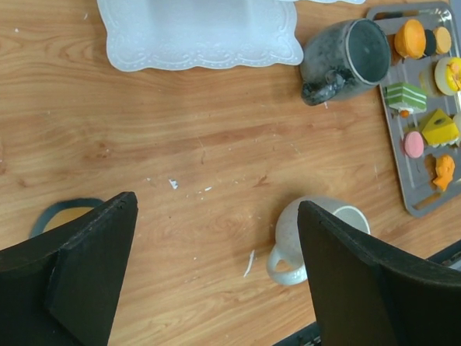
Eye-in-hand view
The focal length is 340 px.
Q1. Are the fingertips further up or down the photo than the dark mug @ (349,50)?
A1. Down.

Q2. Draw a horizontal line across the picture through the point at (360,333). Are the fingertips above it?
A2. Yes.

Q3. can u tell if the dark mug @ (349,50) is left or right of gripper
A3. Right.

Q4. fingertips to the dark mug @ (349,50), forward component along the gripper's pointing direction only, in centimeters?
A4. 26.3 cm.

